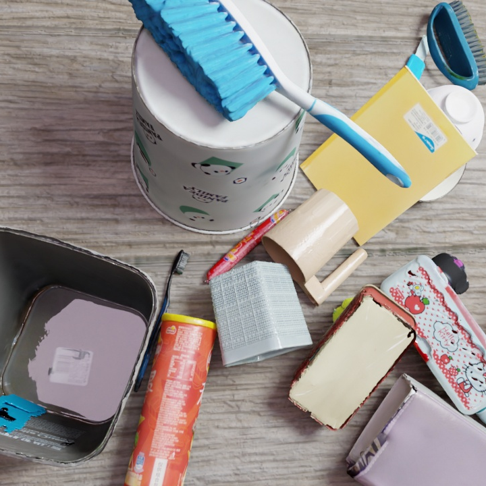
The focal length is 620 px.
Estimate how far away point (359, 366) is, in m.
0.723
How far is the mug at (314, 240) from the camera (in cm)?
82.5
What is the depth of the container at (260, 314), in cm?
76.9
